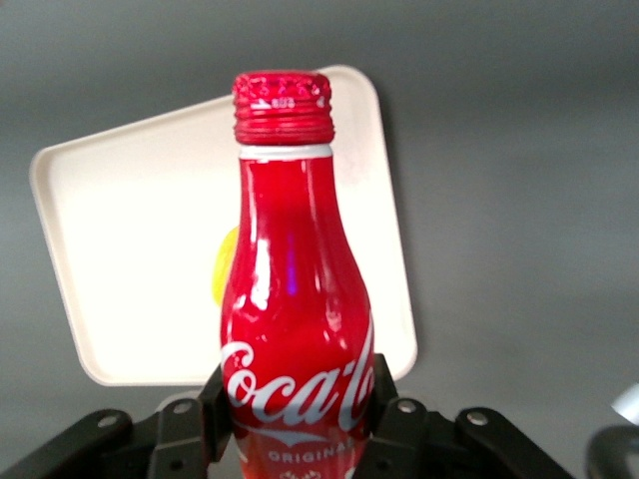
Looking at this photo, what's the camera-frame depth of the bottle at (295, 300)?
About 0.108 m
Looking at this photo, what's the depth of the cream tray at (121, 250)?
About 0.396 m
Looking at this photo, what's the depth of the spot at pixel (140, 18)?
About 0.352 m
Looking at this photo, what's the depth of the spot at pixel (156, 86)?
About 0.357 m
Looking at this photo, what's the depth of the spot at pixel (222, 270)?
About 0.312 m
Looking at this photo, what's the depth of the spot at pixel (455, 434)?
About 0.101 m
